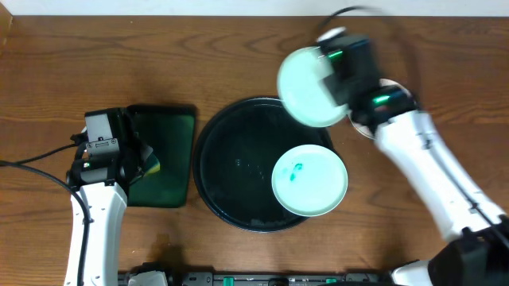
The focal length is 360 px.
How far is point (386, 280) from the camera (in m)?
0.715
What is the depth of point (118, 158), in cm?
54.9
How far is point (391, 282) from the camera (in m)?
0.691
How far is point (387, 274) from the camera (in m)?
0.699
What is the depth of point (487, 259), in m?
0.450
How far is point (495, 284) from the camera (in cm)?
44.1
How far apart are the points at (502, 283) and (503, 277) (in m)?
0.007
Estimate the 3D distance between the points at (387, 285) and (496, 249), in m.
0.284
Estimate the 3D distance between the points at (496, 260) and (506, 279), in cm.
2.4
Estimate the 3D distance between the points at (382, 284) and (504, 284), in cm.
28.7
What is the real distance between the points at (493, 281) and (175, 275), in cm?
54.9
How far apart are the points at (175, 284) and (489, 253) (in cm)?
54.5
